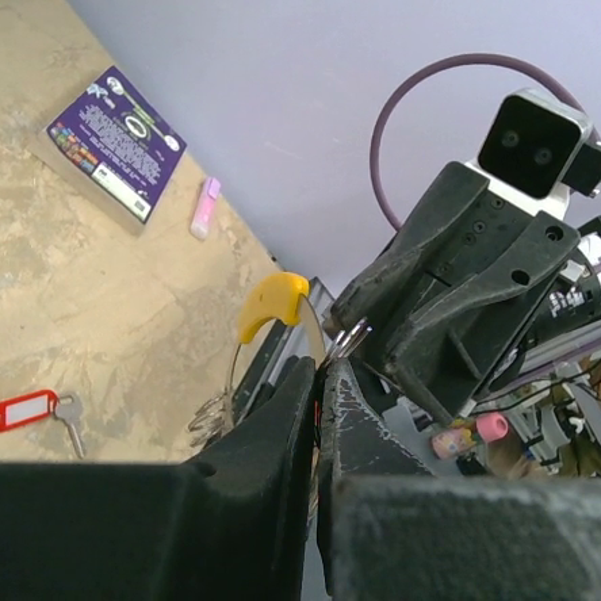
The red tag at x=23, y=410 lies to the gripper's left.
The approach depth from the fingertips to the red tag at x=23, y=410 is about 102 mm.
